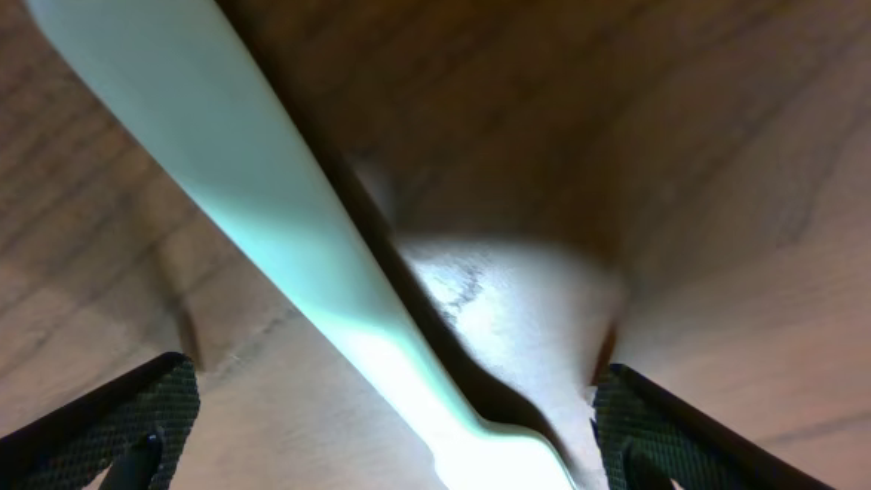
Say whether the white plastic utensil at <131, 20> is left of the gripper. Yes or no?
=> yes
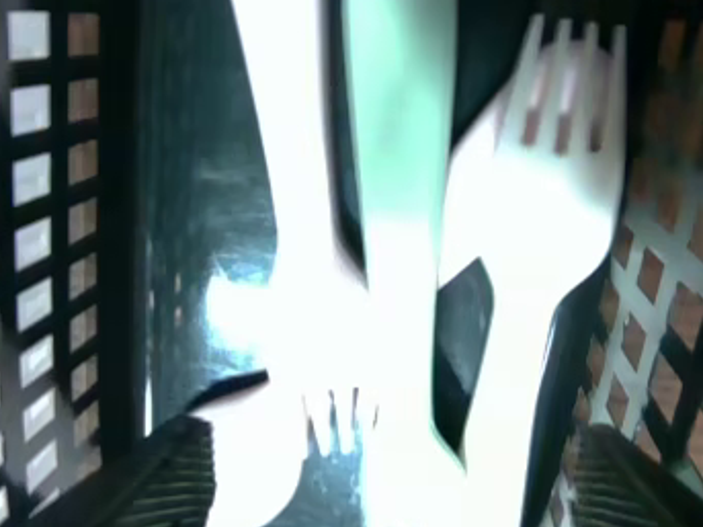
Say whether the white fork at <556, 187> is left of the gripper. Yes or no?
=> no
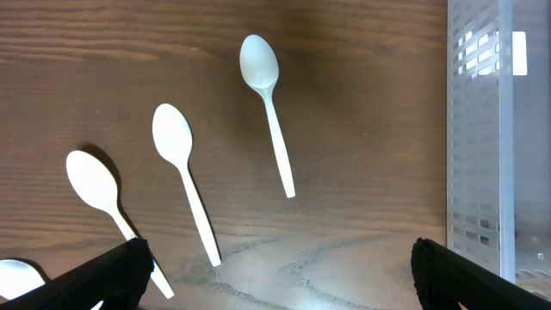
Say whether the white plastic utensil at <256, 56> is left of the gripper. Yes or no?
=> yes
